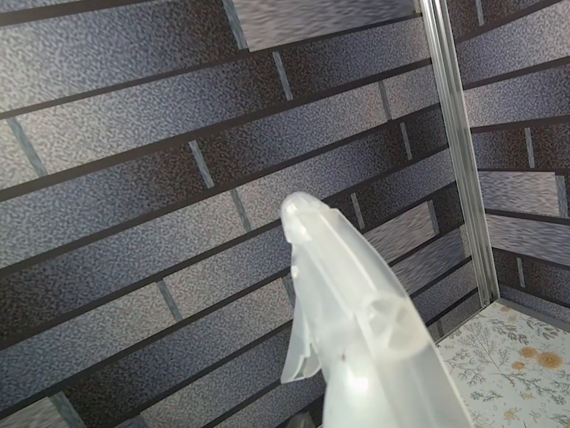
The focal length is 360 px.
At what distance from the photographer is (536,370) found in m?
0.541

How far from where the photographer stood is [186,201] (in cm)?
60.0

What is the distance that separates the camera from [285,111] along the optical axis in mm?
626

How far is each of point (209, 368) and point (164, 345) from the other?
82 millimetres

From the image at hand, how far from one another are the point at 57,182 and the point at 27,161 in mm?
37

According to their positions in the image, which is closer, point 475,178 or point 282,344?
point 282,344

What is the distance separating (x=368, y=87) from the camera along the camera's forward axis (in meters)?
0.664

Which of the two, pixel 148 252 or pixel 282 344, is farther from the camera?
pixel 282 344

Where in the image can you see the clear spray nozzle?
(372,351)

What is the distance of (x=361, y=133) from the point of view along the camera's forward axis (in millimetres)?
669

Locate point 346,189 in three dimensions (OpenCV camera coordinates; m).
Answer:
(0.123, -0.042, 0.672)

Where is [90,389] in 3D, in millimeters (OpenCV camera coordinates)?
(-278, 245, 592)

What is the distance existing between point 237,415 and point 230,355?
0.111 metres

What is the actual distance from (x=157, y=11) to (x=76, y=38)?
10.6 centimetres

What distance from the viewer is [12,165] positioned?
54.3cm

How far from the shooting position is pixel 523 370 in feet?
1.804

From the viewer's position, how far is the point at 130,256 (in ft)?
1.929

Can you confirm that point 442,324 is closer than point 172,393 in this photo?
No
